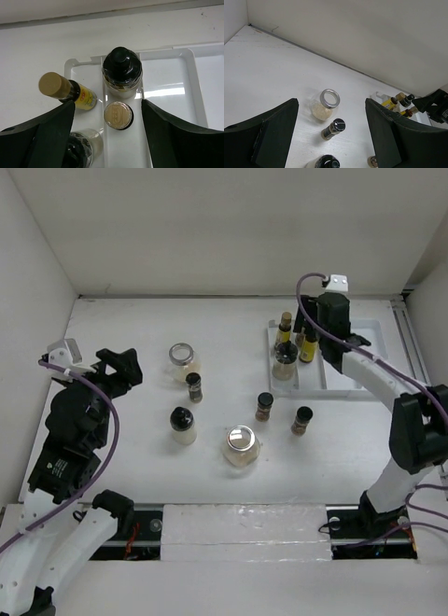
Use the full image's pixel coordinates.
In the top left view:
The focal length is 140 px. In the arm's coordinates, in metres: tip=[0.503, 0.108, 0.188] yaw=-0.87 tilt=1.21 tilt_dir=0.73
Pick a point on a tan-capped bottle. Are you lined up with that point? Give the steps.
Tan-capped bottle: pixel (118, 116)
Spot straight below the gripper: (107, 102)
Gap right in the picture ≈ 0.012 m
Gap up in the picture ≈ -0.015 m
Picture right, in the arm's axes = (cos(yaw), sin(yaw)) = (cos(-0.87), sin(-0.87)) = (0.645, -0.764)
Picture up, in the arm's axes = (-sin(yaw), cos(yaw)) = (0.764, 0.645)
Move = gap right * picture right + gap up * picture up = 0.012 * (0.645, -0.764) + (-0.015) * (0.764, 0.645) = (-0.004, -0.019) m
Target = tip + move = (0.503, 0.108) + (-0.004, -0.019) = (0.499, 0.089) m
Distance to move = sqrt((-0.004)^2 + (-0.019)^2) = 0.019 m
Lined up (within 0.02 m)? 0.019 < 0.02, so yes
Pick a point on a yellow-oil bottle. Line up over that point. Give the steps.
Yellow-oil bottle: pixel (68, 91)
Spot straight below the gripper: (107, 102)
Gap right in the picture ≈ -0.051 m
Gap up in the picture ≈ 0.018 m
Picture right, in the arm's axes = (cos(yaw), sin(yaw)) = (cos(-0.87), sin(-0.87)) = (0.645, -0.764)
Picture up, in the arm's axes = (-sin(yaw), cos(yaw)) = (0.764, 0.645)
Move = gap right * picture right + gap up * picture up = -0.051 * (0.645, -0.764) + 0.018 * (0.764, 0.645) = (-0.019, 0.051) m
Target = tip + move = (0.503, 0.108) + (-0.019, 0.051) = (0.484, 0.159) m
Distance to move = sqrt((-0.019)^2 + 0.051^2) = 0.054 m
Lined up before moving (within 0.02 m)? 0.054 >= 0.02, so no
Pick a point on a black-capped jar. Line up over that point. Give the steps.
Black-capped jar: pixel (122, 71)
Spot straight below the gripper: (107, 102)
Gap right in the picture ≈ 0.017 m
Gap up in the picture ≈ 0.045 m
Picture right, in the arm's axes = (cos(yaw), sin(yaw)) = (cos(-0.87), sin(-0.87)) = (0.645, -0.764)
Picture up, in the arm's axes = (-sin(yaw), cos(yaw)) = (0.764, 0.645)
Move = gap right * picture right + gap up * picture up = 0.017 * (0.645, -0.764) + 0.045 * (0.764, 0.645) = (0.045, 0.016) m
Target = tip + move = (0.503, 0.108) + (0.045, 0.016) = (0.548, 0.124) m
Distance to move = sqrt(0.045^2 + 0.016^2) = 0.048 m
Lined up before moving (within 0.02 m)? 0.048 >= 0.02, so no
